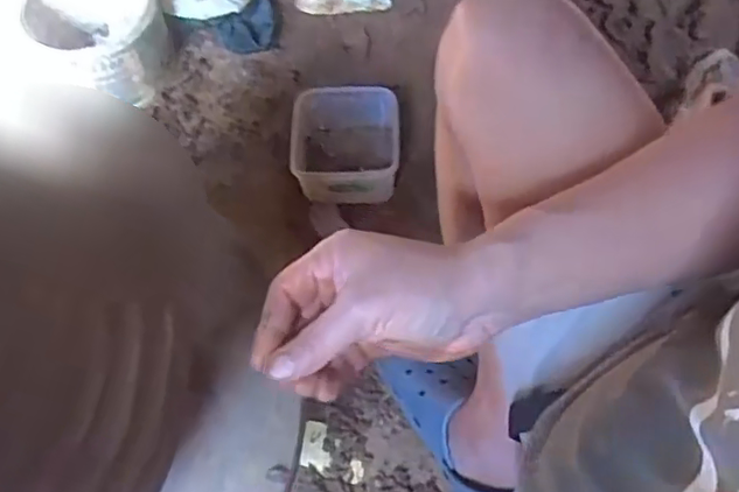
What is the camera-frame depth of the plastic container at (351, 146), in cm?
88.1
